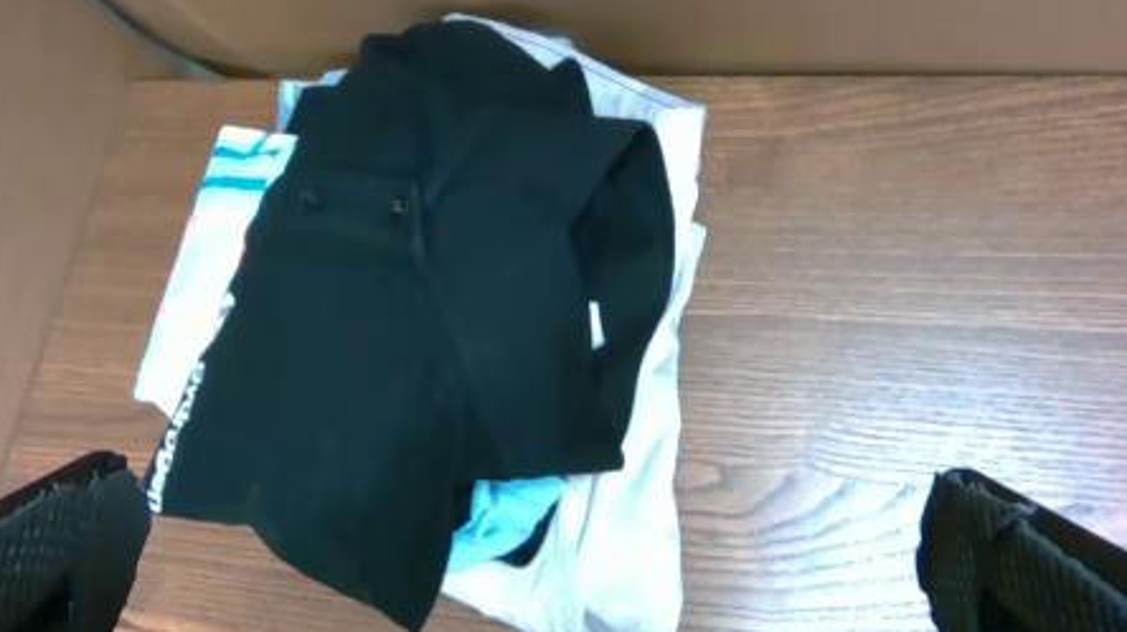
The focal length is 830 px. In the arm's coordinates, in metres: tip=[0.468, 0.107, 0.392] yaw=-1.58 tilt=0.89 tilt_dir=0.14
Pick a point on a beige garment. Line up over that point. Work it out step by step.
Beige garment: at (623, 526)
Going straight down, the gripper lands at: (654, 562)
Gap right in the picture ~ -0.015 m
Gap up in the picture ~ 0.017 m
Picture right, in the arm's axes = (cos(yaw), sin(yaw)) = (cos(-1.58), sin(-1.58)) = (-0.009, -1.000)
Picture up, in the arm's axes = (-sin(yaw), cos(yaw)) = (1.000, -0.009)
Move = gap right * picture right + gap up * picture up = -0.015 * (-0.009, -1.000) + 0.017 * (1.000, -0.009) = (0.017, 0.015) m
Target = tip + move = (0.468, 0.107) + (0.017, 0.015) = (0.485, 0.122) m
Distance to move = sqrt(0.017**2 + 0.015**2) = 0.023 m
Lined up to begin with (within 0.02 m)? 0.023 >= 0.02, so no
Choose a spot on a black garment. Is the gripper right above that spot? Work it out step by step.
Black garment: at (430, 333)
Going straight down, the gripper lands at: (654, 562)
Gap right in the picture ~ -0.080 m
Gap up in the picture ~ 0.082 m
Picture right, in the arm's axes = (cos(yaw), sin(yaw)) = (cos(-1.58), sin(-1.58)) = (-0.009, -1.000)
Picture up, in the arm's axes = (-sin(yaw), cos(yaw)) = (1.000, -0.009)
Move = gap right * picture right + gap up * picture up = -0.080 * (-0.009, -1.000) + 0.082 * (1.000, -0.009) = (0.083, 0.079) m
Target = tip + move = (0.468, 0.107) + (0.083, 0.079) = (0.551, 0.186) m
Distance to move = sqrt(0.083**2 + 0.079**2) = 0.115 m
Lined up (within 0.02 m)? 0.115 >= 0.02, so no
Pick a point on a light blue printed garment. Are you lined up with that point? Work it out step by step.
Light blue printed garment: at (239, 168)
Going straight down, the gripper lands at: (654, 562)
Gap right in the picture ~ -0.209 m
Gap up in the picture ~ 0.193 m
Picture right, in the arm's axes = (cos(yaw), sin(yaw)) = (cos(-1.58), sin(-1.58)) = (-0.009, -1.000)
Picture up, in the arm's axes = (-sin(yaw), cos(yaw)) = (1.000, -0.009)
Move = gap right * picture right + gap up * picture up = -0.209 * (-0.009, -1.000) + 0.193 * (1.000, -0.009) = (0.195, 0.207) m
Target = tip + move = (0.468, 0.107) + (0.195, 0.207) = (0.663, 0.314) m
Distance to move = sqrt(0.195**2 + 0.207**2) = 0.284 m
Lined up (within 0.02 m)? 0.284 >= 0.02, so no
